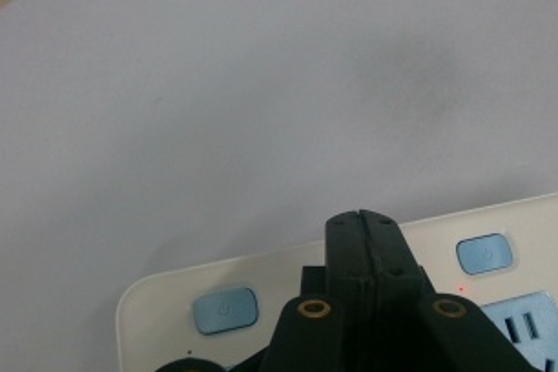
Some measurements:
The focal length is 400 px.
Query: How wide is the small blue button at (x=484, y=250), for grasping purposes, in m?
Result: 0.010 m
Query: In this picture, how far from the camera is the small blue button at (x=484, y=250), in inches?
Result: 5.0 in
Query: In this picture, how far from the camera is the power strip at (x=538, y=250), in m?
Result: 0.130 m
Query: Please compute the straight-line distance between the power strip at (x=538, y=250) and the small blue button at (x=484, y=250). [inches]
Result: 0.7 in
